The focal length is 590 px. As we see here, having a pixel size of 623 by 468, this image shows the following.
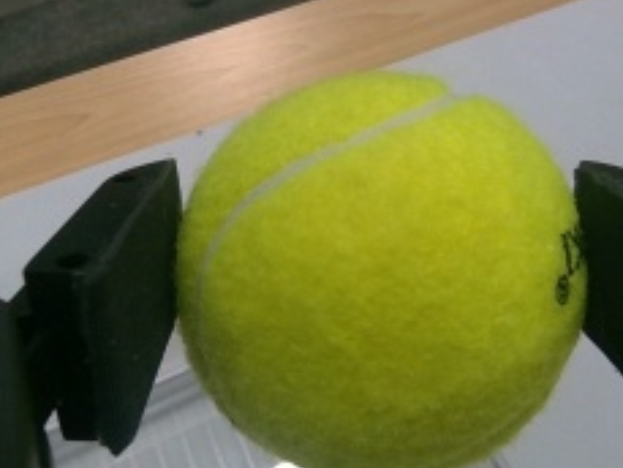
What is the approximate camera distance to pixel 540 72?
342 mm

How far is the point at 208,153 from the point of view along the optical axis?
31.5 cm

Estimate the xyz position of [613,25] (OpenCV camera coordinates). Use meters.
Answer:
(0.189, -0.130, 0.363)

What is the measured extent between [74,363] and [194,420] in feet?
0.56

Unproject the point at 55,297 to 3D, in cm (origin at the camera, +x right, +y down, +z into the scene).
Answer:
(-3.0, 0.8, 7.1)

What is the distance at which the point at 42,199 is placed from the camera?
0.30 meters

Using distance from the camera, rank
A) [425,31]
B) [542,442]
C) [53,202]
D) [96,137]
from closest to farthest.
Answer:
[542,442] < [53,202] < [96,137] < [425,31]

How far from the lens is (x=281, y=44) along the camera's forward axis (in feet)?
1.30

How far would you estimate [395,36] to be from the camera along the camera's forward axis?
0.40 metres

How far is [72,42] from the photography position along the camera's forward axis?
4.667 feet

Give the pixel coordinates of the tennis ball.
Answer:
(379,276)

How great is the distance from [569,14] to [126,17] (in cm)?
131.7

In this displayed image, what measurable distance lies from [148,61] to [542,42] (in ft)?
0.81

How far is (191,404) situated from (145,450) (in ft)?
0.08

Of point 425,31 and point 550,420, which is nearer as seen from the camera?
point 550,420

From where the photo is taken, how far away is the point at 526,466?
220 millimetres

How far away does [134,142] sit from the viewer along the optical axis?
0.35 metres

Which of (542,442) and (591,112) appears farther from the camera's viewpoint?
(591,112)
